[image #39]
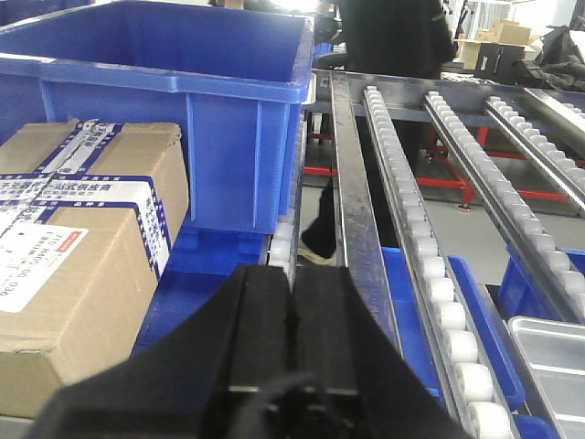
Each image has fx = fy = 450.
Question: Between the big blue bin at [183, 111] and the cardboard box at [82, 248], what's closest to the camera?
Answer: The cardboard box

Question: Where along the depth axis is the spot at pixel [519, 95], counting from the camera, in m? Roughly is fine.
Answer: 1.00 meters

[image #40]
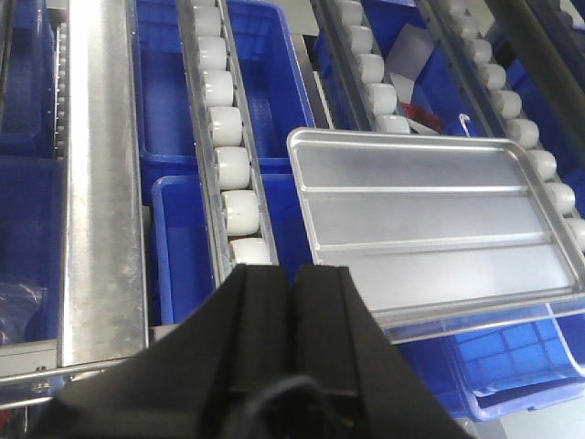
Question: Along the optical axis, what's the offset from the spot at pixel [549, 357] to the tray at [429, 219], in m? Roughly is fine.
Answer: -0.48 meters

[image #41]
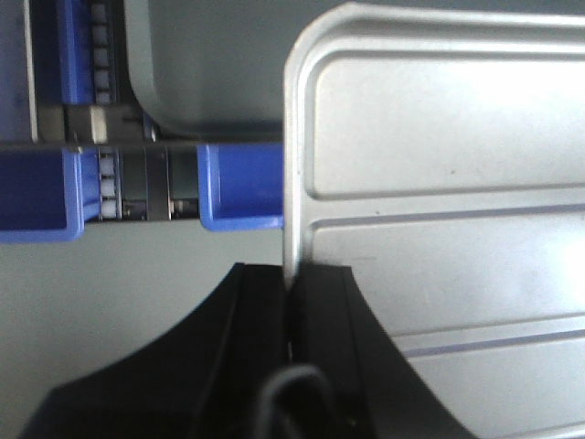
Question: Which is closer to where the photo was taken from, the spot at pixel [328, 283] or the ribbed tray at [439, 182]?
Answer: The spot at pixel [328, 283]

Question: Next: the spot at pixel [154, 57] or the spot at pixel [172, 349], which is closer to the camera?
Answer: The spot at pixel [172, 349]

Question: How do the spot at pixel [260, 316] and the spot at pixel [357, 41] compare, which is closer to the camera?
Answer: The spot at pixel [260, 316]

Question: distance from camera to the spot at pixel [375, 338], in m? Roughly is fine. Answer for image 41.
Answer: 0.09 meters

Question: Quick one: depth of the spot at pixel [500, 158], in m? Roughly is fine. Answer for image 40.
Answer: 0.41 meters

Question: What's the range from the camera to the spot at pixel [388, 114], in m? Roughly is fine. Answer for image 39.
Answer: 0.92 meters

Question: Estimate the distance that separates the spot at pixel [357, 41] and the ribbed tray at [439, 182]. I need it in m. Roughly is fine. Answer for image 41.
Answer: 0.05 meters

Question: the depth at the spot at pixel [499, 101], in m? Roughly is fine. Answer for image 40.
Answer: 0.48 meters

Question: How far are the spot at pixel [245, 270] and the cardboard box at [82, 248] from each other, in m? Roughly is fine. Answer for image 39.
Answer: 0.20 meters

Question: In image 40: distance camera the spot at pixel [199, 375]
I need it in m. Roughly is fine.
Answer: 0.07 meters

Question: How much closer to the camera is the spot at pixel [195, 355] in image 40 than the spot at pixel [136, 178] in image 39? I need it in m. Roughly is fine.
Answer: 0.26 meters

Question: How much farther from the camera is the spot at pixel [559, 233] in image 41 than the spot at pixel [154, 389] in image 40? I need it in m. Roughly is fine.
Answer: 0.09 meters

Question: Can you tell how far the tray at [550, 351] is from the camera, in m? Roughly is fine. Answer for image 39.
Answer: 0.42 meters

